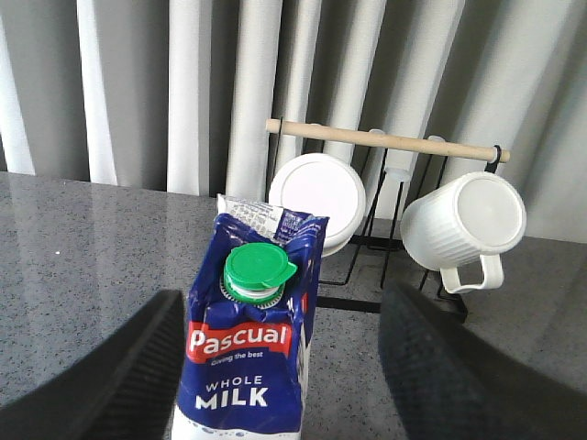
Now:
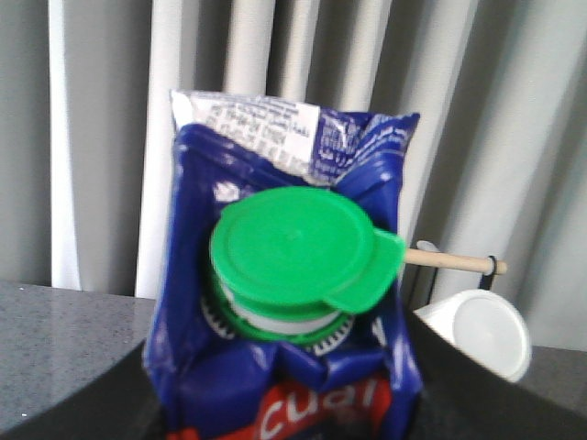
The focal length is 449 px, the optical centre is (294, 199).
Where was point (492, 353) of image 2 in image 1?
[491, 224]
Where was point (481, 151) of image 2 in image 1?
[497, 49]
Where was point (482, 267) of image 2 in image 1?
[488, 155]
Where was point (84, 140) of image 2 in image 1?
[114, 40]
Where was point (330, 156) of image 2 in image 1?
moved
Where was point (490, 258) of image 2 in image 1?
[495, 147]
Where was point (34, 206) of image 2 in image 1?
[70, 107]
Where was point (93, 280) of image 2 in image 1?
[128, 178]
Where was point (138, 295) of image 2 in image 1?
[170, 190]
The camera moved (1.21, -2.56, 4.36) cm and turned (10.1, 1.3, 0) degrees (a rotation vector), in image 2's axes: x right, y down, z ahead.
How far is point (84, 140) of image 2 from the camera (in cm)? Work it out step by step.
Match in image 1: (114, 40)
Lens distortion: small
Corrected for the turn = (114, 40) rotated by (-10.1, -1.3, 0) degrees = (110, 124)
Shift in x = 110 - 84 = 26 px
Pixels from centre = 110 - 294 = -184 px
Depth = (focal length * move right - pixels from centre * move ahead) / shift = (449 * 1.21 - (-184) * 4.36) / 26 = (543.29 - (-802.24)) / 26 = 1345.53 / 26 = 51.8 cm
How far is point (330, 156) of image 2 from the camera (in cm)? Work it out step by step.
Match in image 1: it moved, so can't triangulate
Depth ~ 9.6 cm
